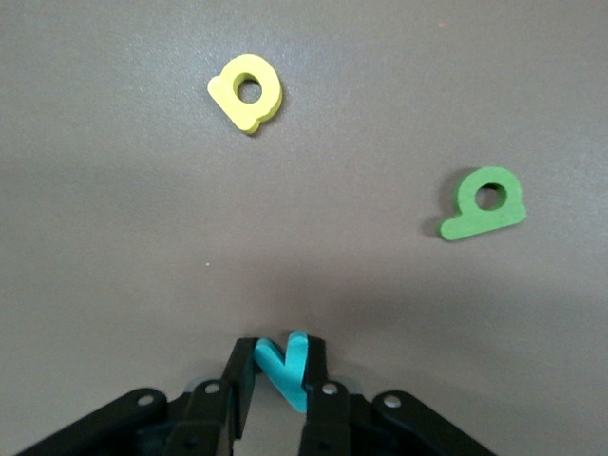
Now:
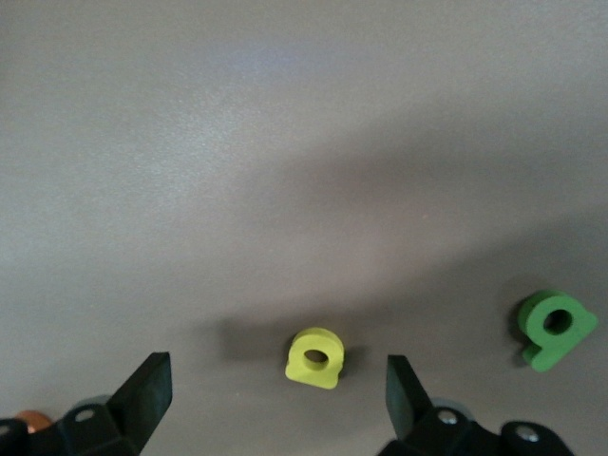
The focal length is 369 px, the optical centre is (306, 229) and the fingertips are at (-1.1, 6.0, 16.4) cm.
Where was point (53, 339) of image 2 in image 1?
out of view
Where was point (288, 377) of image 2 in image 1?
[208, 89]
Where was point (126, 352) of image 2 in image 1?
out of view
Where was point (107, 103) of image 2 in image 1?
out of view
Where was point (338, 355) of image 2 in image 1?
[272, 98]
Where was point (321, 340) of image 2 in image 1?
[263, 67]
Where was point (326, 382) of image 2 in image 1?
[243, 120]
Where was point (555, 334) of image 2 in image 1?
[480, 208]
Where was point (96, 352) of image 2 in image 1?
out of view
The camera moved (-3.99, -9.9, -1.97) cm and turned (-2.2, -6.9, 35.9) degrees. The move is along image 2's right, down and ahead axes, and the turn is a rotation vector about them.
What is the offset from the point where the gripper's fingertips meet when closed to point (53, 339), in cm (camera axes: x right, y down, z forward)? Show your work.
In image 1: out of view, so can't triangulate
Depth by eye ≈ 18.4 cm
Right of the camera ≈ -12.8 cm
Down from the camera ≈ 5.6 cm
From the fingertips = (right, down, depth) − fingertips = (-12.8, 5.6, 18.4) − (-1.1, 6.0, 16.4) = (-11.7, -0.4, 2.0) cm
Would closing now pinch that exact spot? no
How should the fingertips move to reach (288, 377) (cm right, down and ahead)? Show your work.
In image 1: (208, 89)
Lens distortion: small
Without the rotation = (208, 89) rotated by (2.2, 6.9, -35.9) degrees = (185, 148)
Parallax in y = 148 − 377 = -229 px
Pixels from centre = 148 − 229 = -81 px
Depth = (focal length × move down − pixels from centre × move ahead) / parallax = (369 × (-9.9) − (-81) × (-1.97)) / (-229) = (-3653.1 − 159.57) / (-229) = -3812.67 / (-229) = 16.6 cm
Right of the camera = (x − centre x) × depth / focal length = (288 − 306) × 16.6 / 369 = -0.8 cm
Down from the camera = (y − centre y) × depth / focal length = (377 − 229) × 16.6 / 369 = 6.7 cm
From the fingertips = (right, down, depth) − fingertips = (-0.8, 6.7, 16.6) − (-1.1, 6.0, 16.4) = (0.3, 0.7, 0.2) cm
Would closing now pinch that exact spot? yes
